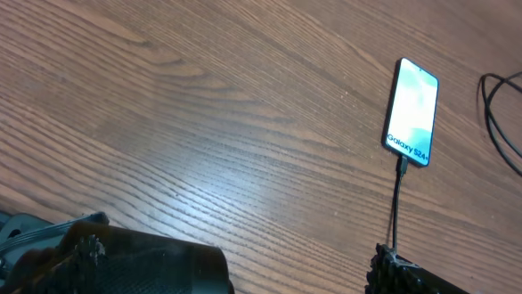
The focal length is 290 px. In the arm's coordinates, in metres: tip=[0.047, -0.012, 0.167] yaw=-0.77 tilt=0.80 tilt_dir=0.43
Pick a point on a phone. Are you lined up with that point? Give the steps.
Phone: pixel (410, 119)
Spot straight below the gripper: (164, 248)
Gap right in the picture ≈ 0.319 m
Gap up in the picture ≈ 0.173 m
Picture right, in the arm's axes = (cos(yaw), sin(yaw)) = (cos(-0.77), sin(-0.77)) = (0.718, -0.696)
Picture up, in the arm's axes = (-sin(yaw), cos(yaw)) = (0.696, 0.718)
Move = gap right × picture right + gap up × picture up = 0.319 × (0.718, -0.696) + 0.173 × (0.696, 0.718) = (0.349, -0.098) m
Target = tip + move = (0.047, -0.012) + (0.349, -0.098) = (0.396, -0.110) m
Length of the move = √(0.349² + (-0.098)²) = 0.362 m
Lined up (within 0.02 m)? 0.362 ≥ 0.02, so no
